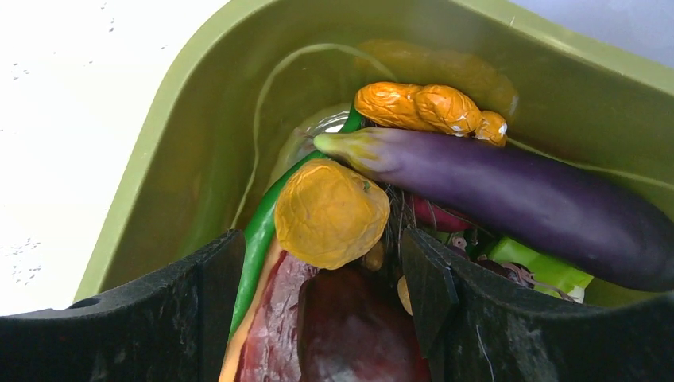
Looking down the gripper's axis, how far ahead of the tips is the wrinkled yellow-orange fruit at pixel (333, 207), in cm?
1.8
